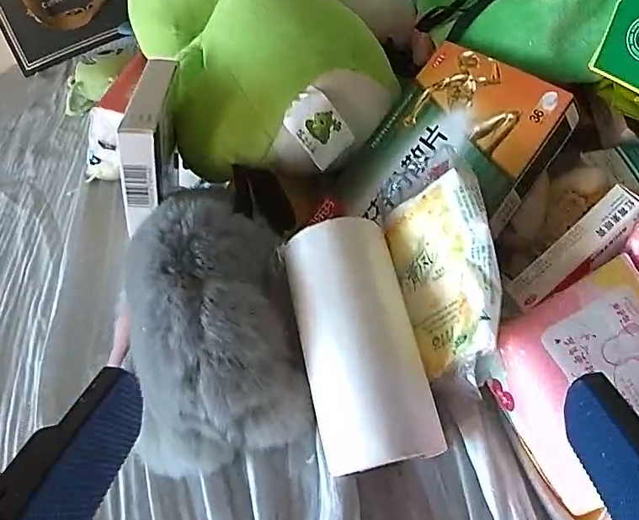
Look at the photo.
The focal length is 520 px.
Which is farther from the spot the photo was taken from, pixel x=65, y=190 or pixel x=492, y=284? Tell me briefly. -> I think pixel x=65, y=190.
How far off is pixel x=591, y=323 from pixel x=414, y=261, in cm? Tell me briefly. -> Around 7.3 cm.
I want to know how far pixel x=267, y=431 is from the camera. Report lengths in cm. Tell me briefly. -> It's about 20.1 cm away.
